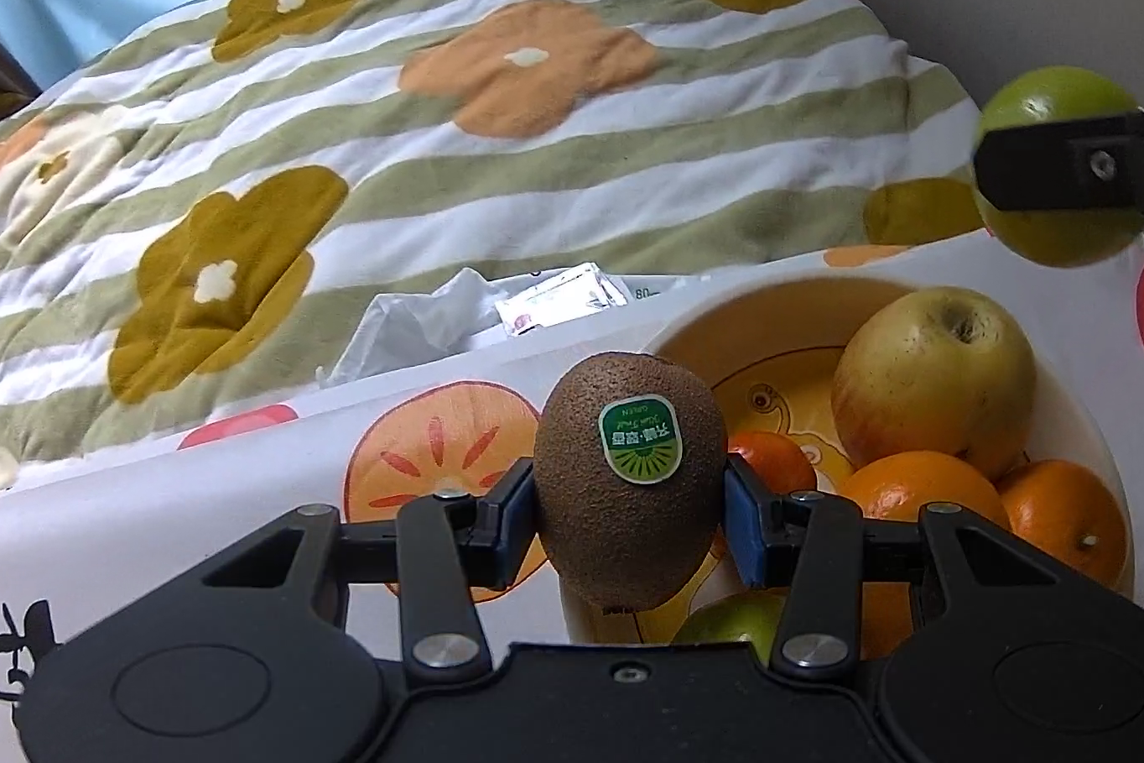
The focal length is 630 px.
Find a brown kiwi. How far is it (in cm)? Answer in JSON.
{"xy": [630, 490], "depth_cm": 12.4}
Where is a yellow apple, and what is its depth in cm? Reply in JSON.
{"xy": [932, 381], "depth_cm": 16.9}
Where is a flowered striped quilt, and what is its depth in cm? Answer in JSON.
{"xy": [491, 83], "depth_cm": 63.6}
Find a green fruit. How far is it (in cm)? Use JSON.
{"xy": [726, 620], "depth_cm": 13.7}
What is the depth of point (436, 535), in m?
0.091
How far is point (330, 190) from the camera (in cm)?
54.7
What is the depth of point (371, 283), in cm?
47.6
